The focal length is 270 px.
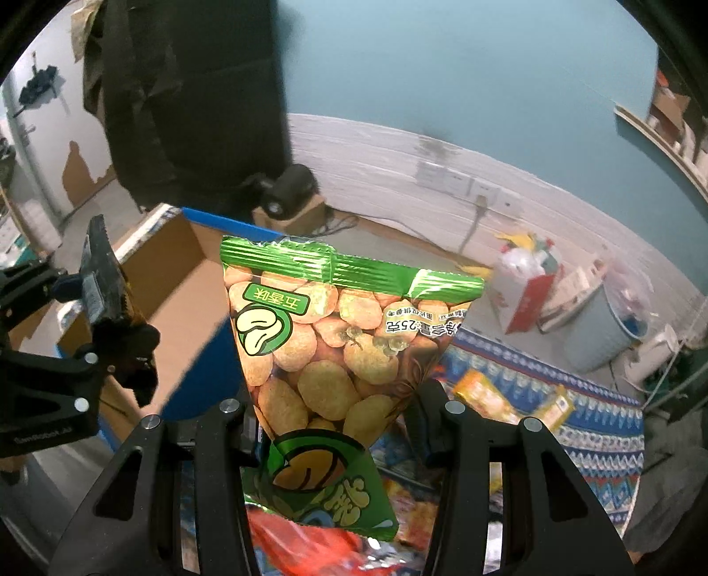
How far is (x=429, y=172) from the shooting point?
759 millimetres

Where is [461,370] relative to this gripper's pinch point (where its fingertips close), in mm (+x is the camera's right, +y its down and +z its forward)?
(151, 70, 185)

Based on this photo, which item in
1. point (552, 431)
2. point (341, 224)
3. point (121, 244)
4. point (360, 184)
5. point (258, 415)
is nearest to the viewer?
point (258, 415)

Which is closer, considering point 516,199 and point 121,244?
point 121,244

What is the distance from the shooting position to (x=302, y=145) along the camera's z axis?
0.91 metres

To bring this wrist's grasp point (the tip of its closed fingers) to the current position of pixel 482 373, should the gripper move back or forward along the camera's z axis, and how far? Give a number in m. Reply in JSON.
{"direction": "forward", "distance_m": 0.179}

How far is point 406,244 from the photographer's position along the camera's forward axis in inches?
38.81

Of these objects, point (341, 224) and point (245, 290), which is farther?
point (341, 224)

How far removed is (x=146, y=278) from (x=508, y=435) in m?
0.46

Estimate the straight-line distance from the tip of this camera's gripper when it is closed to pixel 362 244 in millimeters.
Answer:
890

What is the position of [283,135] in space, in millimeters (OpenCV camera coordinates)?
(-218, -560, 883)

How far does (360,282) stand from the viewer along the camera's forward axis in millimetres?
83

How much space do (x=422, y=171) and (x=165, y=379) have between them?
83.3cm

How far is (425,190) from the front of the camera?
2.659 ft

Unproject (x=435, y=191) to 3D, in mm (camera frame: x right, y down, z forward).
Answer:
(294, -304, 795)

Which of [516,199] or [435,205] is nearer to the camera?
[516,199]

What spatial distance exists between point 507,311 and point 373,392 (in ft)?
2.50

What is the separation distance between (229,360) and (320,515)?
0.22 m

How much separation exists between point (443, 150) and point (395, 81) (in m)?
0.24

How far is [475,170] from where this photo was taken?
0.67m

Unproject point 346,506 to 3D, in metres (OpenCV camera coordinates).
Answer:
(0.002, 0.085, 0.081)

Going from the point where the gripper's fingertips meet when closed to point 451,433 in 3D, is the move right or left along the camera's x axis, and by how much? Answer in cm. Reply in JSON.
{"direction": "right", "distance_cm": 3.2}

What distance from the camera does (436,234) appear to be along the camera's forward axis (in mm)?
911

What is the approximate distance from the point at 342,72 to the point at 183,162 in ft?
1.75

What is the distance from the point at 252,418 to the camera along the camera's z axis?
7.6 centimetres

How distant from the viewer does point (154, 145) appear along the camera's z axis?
518mm

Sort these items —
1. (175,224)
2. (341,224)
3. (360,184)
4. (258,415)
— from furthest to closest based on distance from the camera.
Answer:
(341,224)
(360,184)
(175,224)
(258,415)
